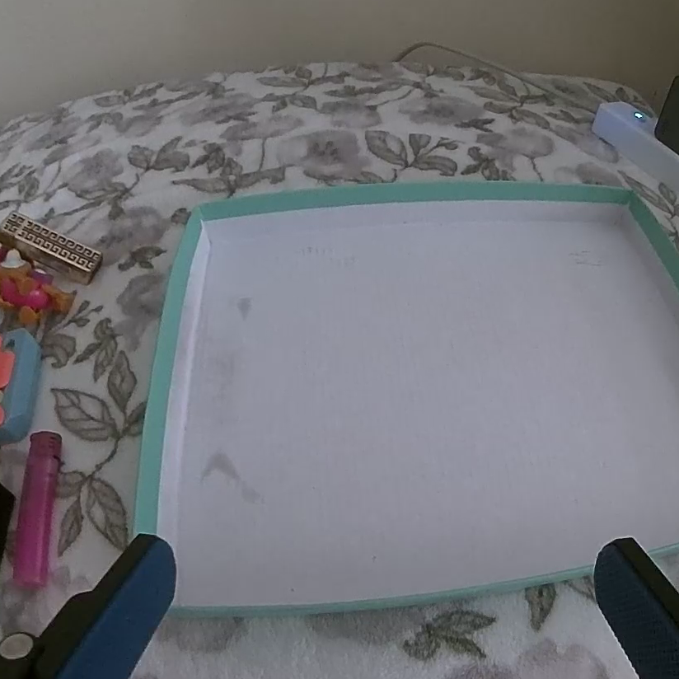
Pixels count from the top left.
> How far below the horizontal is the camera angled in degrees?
52
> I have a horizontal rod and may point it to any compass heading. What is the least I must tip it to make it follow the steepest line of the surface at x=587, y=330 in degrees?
0
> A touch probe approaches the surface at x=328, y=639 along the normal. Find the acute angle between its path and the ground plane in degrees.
90
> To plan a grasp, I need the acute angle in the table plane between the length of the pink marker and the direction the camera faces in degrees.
1
